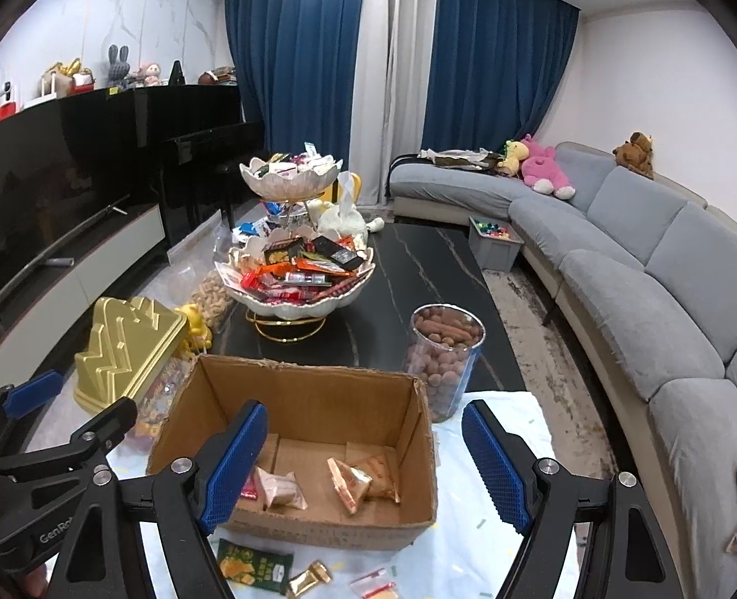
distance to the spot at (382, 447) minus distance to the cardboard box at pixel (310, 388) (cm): 6
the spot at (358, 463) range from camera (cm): 31
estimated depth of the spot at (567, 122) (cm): 198
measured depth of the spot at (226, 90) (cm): 188
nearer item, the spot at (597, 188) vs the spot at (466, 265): spot at (466, 265)
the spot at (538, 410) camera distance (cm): 42
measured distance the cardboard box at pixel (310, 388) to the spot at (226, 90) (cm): 266
